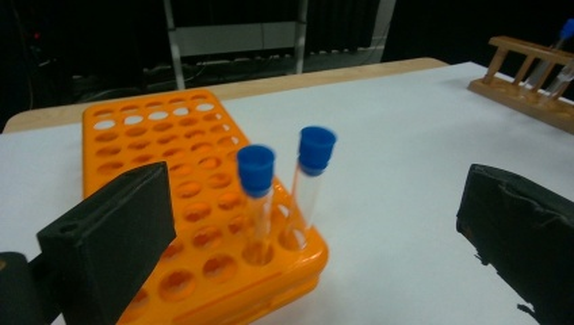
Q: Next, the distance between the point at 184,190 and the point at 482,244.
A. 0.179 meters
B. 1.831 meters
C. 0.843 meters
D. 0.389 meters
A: A
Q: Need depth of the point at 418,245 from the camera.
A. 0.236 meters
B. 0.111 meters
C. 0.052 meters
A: A
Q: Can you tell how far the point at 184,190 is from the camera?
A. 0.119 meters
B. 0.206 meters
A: B
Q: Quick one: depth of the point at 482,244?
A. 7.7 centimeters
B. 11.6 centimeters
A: A
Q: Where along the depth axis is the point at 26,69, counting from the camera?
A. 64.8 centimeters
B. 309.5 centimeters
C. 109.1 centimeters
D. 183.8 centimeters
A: C
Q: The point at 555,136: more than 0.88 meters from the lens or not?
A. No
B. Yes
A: A
